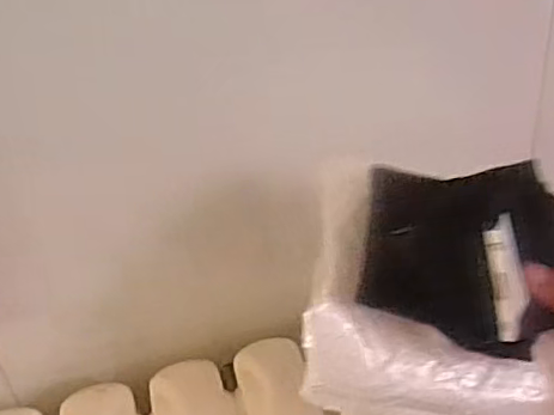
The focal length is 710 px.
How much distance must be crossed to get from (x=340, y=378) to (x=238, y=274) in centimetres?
21.6

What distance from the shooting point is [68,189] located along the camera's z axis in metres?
0.479

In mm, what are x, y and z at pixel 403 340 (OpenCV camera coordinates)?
(64, 67, 352)

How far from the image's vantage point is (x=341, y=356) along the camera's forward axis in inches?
13.69

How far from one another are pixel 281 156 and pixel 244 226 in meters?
0.061

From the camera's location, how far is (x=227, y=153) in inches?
20.56

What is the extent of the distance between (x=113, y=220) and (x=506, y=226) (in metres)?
0.275

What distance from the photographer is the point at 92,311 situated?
0.511 meters

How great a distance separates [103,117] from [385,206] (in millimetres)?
213

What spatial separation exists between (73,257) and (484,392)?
285 millimetres

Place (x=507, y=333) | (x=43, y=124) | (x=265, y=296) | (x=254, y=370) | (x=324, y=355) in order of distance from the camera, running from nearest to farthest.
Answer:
(x=507, y=333) → (x=324, y=355) → (x=43, y=124) → (x=254, y=370) → (x=265, y=296)

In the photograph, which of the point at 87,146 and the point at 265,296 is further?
the point at 265,296

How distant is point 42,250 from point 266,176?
16.2 cm

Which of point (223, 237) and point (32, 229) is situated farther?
point (223, 237)

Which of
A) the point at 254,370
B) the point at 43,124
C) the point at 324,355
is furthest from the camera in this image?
the point at 254,370

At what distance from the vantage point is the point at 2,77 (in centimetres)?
43.1

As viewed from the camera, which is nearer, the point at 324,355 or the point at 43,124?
the point at 324,355

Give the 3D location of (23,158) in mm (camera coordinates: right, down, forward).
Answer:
(-154, -30, 455)

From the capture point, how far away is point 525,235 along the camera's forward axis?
362 millimetres

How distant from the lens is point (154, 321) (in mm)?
534

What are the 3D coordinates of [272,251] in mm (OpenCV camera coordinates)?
(-3, 34, 553)

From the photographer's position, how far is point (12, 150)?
0.449m

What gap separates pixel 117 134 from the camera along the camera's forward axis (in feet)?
1.586
